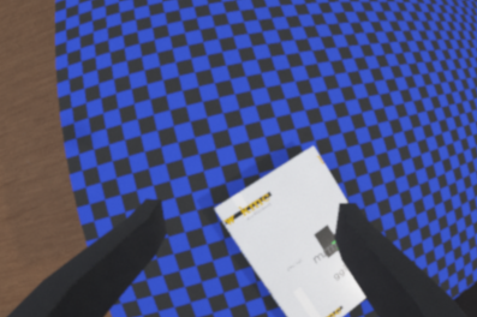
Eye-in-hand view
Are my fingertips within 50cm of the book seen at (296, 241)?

yes

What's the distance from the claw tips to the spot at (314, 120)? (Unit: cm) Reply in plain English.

Straight-line range from the fingertips to the spot at (314, 120): 29.4cm.

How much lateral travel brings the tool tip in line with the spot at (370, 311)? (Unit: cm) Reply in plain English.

Compared with the fingertips, the spot at (370, 311) sits off to the side by 17.0cm to the right.

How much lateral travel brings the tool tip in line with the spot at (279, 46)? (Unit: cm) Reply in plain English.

Seen from the wrist camera, the spot at (279, 46) is offset from the fingertips by 2.6cm to the right.

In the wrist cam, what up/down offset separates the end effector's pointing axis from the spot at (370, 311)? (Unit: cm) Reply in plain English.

In the end effector frame, the vertical misalignment between the approach axis and the spot at (370, 311) is 26.8cm down.

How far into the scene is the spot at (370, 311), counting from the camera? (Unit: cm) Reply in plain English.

The camera sees the spot at (370, 311) at a depth of 41.1cm.

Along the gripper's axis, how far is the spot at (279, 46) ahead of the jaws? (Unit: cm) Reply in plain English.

The along-axis distance from the fingertips to the spot at (279, 46) works out to 33.0cm.

